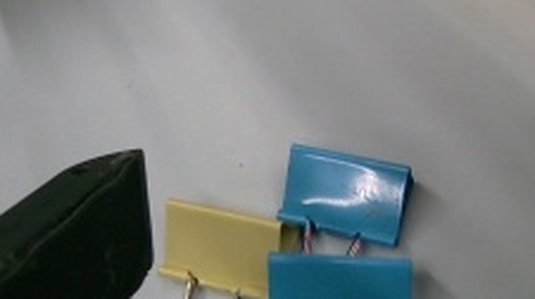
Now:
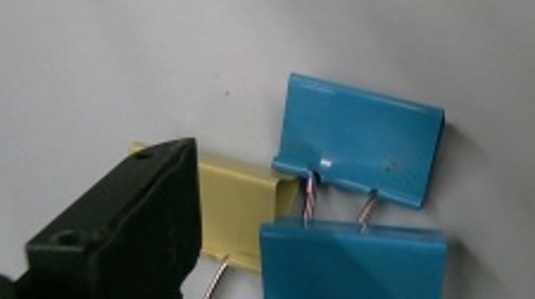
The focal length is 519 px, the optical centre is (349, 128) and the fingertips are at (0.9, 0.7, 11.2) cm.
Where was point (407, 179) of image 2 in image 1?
[383, 222]
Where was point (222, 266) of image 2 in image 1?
[234, 298]
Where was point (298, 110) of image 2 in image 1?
[297, 171]
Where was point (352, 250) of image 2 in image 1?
[339, 271]
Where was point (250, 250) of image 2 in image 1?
[260, 283]
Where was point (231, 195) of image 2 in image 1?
[243, 237]
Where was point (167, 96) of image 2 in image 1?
[192, 168]
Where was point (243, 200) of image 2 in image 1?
[253, 241]
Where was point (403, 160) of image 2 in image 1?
[379, 207]
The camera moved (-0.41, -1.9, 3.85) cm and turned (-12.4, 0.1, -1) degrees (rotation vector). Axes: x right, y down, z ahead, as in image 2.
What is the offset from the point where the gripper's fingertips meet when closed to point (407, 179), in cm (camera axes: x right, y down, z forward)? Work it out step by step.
In image 1: (383, 222)
Lens distortion: small
With the camera's turn undone = (383, 222) rotated by (12.4, -0.1, 1) degrees = (381, 109)
Parallax in y = 109 - 179 = -70 px
Pixels from centre = 109 - 128 = -19 px
Depth = (focal length * move down - pixels from centre * move ahead) / parallax = (519 * (-1.9) - (-19) * 3.85) / (-70) = (-986.1 - (-73.15)) / (-70) = -912.95 / (-70) = 13.0 cm
Right of the camera = (x - centre x) * depth / focal length = (407 - 349) * 13.0 / 519 = 1.5 cm
Down from the camera = (y - centre y) * depth / focal length = (179 - 128) * 13.0 / 519 = 1.3 cm
From the fingertips = (right, down, depth) - fingertips = (1.5, 1.3, 13.0) - (0.9, 0.7, 11.2) = (0.6, 0.6, 1.8) cm
Is that point where the fingertips would close? maybe
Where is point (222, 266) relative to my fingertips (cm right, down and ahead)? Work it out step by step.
In image 1: (234, 298)
Lens distortion: small
With the camera's turn undone = (234, 298) rotated by (12.4, -0.1, 1) degrees = (236, 178)
Parallax in y = 178 - 266 = -88 px
Pixels from centre = 178 - 128 = 50 px
Depth = (focal length * move down - pixels from centre * move ahead) / parallax = (519 * (-1.9) - 50 * 3.85) / (-88) = (-986.1 - 192.5) / (-88) = -1178.6 / (-88) = 13.4 cm
Right of the camera = (x - centre x) * depth / focal length = (222 - 349) * 13.4 / 519 = -3.3 cm
Down from the camera = (y - centre y) * depth / focal length = (266 - 128) * 13.4 / 519 = 3.6 cm
From the fingertips = (right, down, depth) - fingertips = (-3.3, 3.6, 13.4) - (0.9, 0.7, 11.2) = (-4.2, 2.9, 2.2) cm
Is that point where the fingertips would close? no
